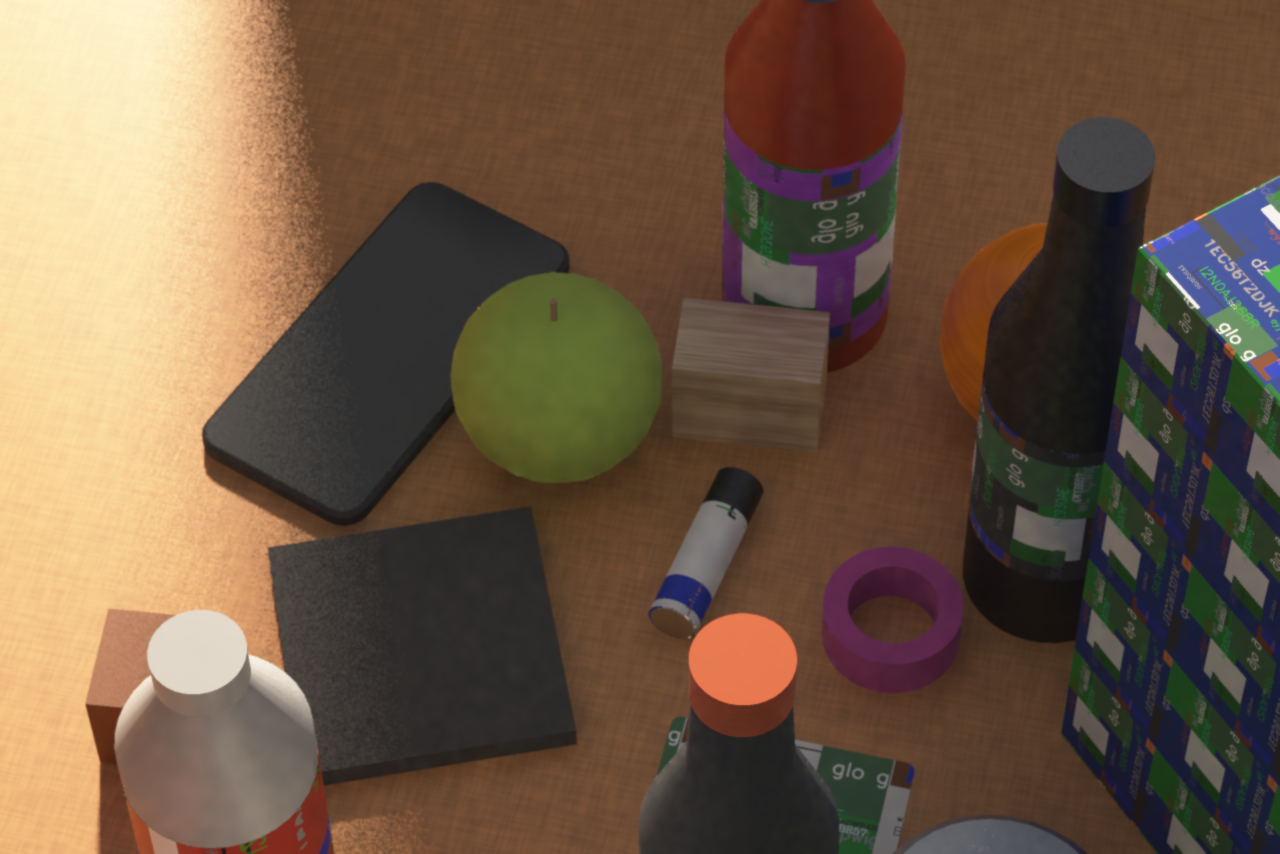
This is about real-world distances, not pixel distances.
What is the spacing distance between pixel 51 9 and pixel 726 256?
31.7cm

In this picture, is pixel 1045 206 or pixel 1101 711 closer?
pixel 1101 711

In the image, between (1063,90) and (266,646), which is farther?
(1063,90)

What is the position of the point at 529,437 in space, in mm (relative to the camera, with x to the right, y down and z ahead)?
(-39, 4, 1287)

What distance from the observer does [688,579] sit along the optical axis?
4.220 ft

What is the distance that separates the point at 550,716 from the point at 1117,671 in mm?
199

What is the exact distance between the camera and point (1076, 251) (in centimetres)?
113.9

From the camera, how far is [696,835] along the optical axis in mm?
1062

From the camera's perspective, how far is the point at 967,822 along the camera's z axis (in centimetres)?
120.9

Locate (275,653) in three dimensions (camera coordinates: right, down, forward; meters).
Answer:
(-0.128, 0.080, 1.292)

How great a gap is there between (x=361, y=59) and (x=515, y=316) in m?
0.206

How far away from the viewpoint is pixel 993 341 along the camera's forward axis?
1192 millimetres

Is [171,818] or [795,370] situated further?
[795,370]

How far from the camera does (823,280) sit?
1.315 m

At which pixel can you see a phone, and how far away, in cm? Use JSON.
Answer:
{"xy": [374, 355], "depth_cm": 135.8}

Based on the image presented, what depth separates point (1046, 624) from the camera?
4.203ft

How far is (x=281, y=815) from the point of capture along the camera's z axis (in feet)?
3.733

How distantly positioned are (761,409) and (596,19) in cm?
22.0
